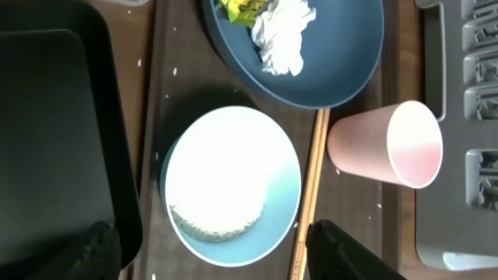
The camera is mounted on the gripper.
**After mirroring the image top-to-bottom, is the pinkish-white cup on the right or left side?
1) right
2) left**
1

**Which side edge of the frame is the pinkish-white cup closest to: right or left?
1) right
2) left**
1

